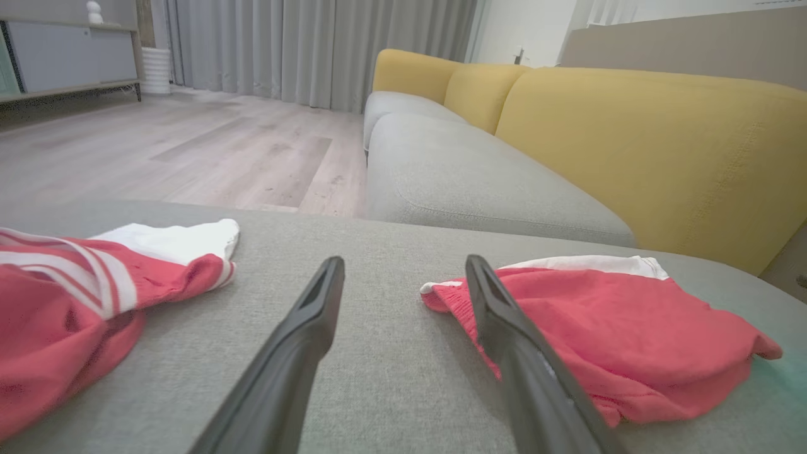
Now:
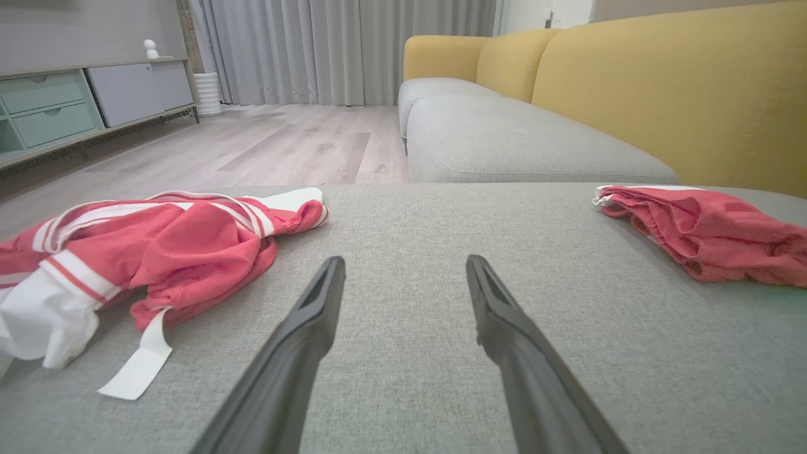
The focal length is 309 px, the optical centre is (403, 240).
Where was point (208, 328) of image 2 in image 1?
out of view
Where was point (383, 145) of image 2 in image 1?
[343, 155]
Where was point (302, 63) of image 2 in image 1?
[268, 55]
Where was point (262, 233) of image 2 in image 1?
[116, 309]
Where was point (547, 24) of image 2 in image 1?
[517, 60]
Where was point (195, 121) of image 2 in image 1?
[137, 98]
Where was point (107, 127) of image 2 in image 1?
[23, 92]
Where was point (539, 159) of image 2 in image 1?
[503, 202]
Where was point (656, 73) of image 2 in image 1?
[618, 127]
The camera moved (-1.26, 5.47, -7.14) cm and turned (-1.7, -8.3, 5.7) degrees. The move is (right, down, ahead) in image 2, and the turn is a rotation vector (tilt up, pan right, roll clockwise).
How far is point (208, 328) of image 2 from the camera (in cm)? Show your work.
Same point in image 1: out of view, so can't triangulate
Estimated depth ≈ 20.6 cm
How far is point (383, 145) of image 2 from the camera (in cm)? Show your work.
Same point in image 1: (343, 155)
Lens distortion: small
With the camera's turn undone = (343, 155) rotated by (1.7, 8.3, -5.7) degrees = (380, 151)
Disparity in y = 151 - 145 = 6 px, too small to triangulate
Estimated depth ≈ 202.1 cm
